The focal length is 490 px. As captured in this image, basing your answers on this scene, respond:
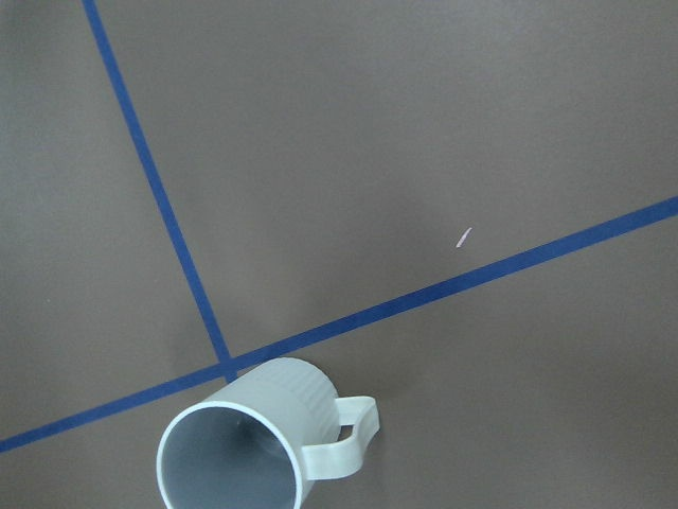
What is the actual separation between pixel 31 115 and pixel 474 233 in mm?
354

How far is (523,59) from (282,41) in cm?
15.7

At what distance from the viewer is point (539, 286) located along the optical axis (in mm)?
300

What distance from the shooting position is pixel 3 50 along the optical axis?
0.392 meters

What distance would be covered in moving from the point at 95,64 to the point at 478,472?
40.0 cm

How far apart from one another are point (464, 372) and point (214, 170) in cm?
22.1

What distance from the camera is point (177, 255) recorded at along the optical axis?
36.3cm

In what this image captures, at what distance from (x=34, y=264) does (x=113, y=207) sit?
0.298 ft

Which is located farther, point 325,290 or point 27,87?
point 27,87

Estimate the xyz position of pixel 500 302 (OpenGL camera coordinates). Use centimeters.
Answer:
(10.0, -3.1, -30.6)

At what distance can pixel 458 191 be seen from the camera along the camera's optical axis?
309 millimetres

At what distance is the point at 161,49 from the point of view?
35.5cm

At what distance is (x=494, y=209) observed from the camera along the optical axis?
11.96 inches

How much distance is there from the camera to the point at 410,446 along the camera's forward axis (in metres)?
0.327

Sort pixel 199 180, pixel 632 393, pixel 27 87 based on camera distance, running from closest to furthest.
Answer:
pixel 632 393 < pixel 199 180 < pixel 27 87

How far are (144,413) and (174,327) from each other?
7.4 cm

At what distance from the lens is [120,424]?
1.267ft

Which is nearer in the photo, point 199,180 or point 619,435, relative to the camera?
point 619,435

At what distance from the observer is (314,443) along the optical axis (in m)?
0.266

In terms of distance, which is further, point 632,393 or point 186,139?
point 186,139

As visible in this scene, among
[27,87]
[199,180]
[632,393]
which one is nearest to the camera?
[632,393]

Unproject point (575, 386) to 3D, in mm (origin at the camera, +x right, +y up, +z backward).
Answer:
(143, -81, -298)

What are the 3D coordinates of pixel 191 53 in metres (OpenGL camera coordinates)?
(-0.106, 0.142, -0.350)
